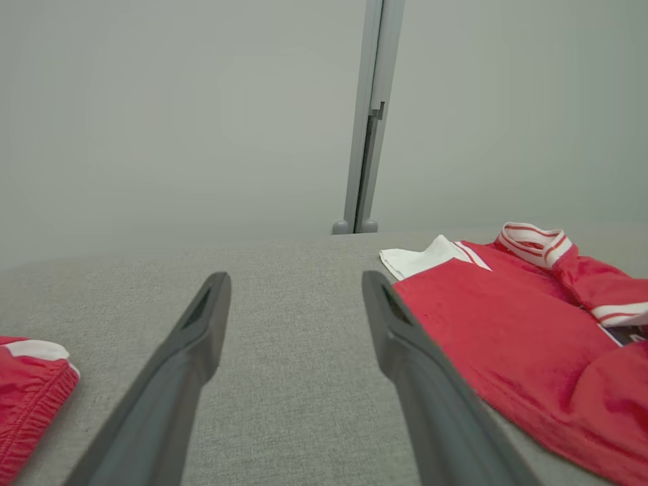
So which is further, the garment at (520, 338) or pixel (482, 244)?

pixel (482, 244)

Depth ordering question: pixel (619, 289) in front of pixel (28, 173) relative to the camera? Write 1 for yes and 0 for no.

1

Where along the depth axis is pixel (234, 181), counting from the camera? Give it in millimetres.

about 708mm

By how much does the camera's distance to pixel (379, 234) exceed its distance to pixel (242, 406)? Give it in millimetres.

about 270mm

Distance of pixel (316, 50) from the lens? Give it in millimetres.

about 631mm

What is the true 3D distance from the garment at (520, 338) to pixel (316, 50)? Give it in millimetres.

about 597mm

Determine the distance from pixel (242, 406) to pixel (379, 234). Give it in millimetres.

about 324mm

